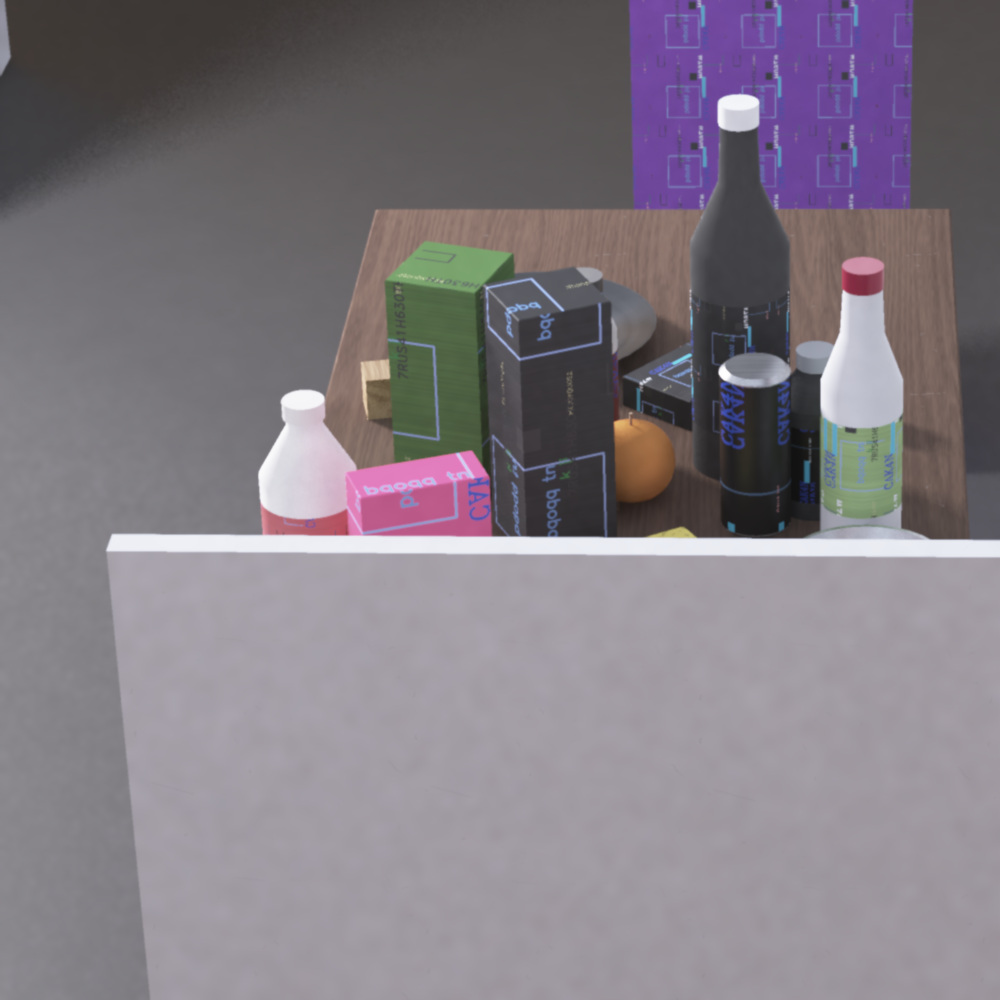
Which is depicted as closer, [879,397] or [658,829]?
[658,829]

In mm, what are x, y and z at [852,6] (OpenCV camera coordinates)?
(384, -538, 4157)

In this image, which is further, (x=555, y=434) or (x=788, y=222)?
(x=788, y=222)

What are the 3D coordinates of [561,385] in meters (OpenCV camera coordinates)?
(0.045, -0.084, 2.800)

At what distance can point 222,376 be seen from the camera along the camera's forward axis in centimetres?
472.0

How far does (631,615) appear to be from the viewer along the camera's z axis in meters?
2.229

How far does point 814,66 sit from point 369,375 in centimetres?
127.6

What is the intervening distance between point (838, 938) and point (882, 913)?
0.033 meters

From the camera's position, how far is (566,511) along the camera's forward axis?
9.349 feet

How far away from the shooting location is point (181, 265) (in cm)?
501.6

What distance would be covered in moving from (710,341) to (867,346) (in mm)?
180

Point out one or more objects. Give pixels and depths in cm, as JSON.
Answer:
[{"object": "bottle", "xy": [735, 275], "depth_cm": 286.7}]

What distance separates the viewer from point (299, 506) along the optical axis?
268.1 cm

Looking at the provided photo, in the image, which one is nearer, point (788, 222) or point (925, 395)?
point (925, 395)

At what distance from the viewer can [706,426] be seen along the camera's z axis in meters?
2.941

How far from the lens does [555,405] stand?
2805 millimetres

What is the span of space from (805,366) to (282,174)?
98.56 inches

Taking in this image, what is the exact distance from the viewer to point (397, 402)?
292.3 centimetres
